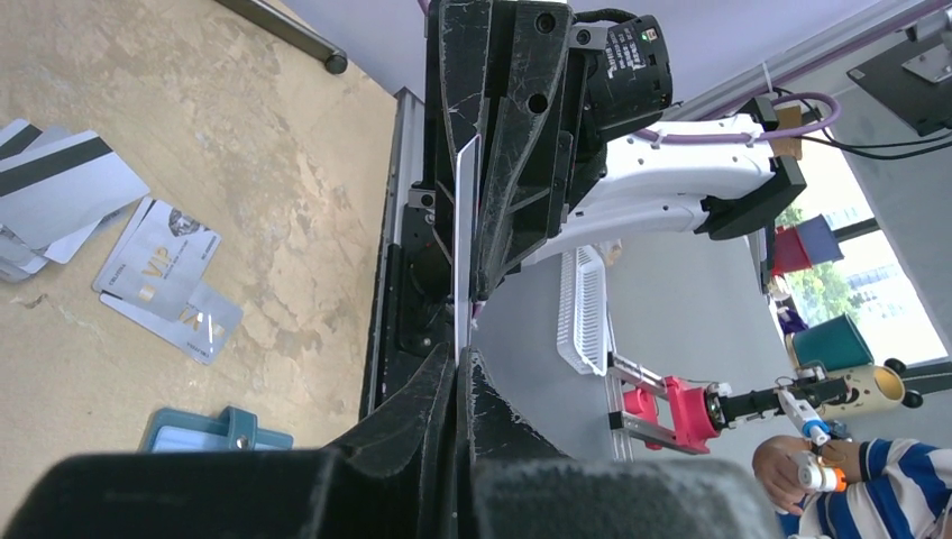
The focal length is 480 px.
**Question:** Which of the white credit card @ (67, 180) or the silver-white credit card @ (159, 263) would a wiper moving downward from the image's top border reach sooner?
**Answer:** The white credit card

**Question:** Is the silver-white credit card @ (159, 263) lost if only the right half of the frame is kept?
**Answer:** Yes

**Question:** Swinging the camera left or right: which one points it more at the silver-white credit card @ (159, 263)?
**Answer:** Left

